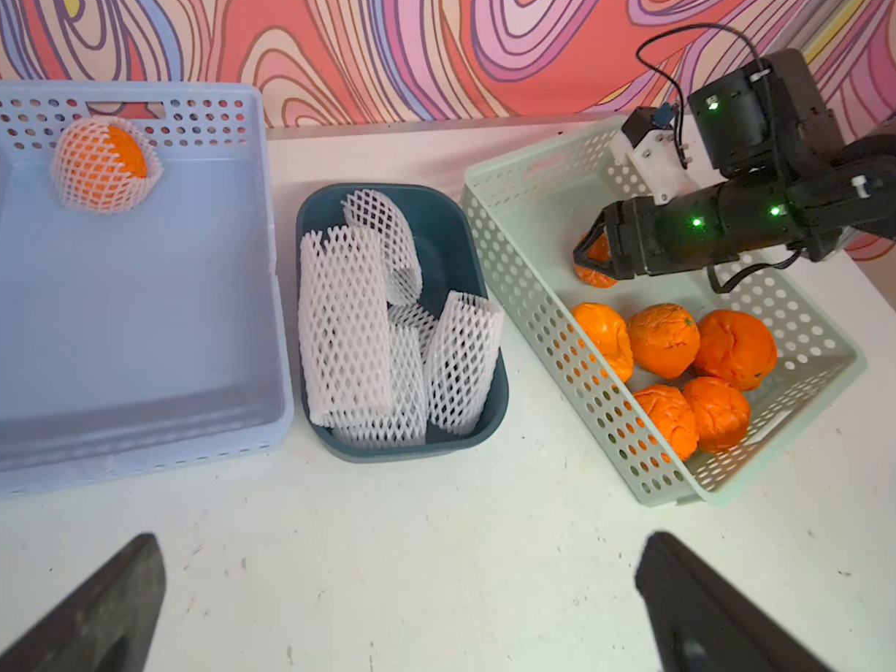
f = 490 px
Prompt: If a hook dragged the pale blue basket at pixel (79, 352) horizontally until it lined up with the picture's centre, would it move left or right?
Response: Right

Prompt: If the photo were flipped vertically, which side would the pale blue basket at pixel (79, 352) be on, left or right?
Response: Left

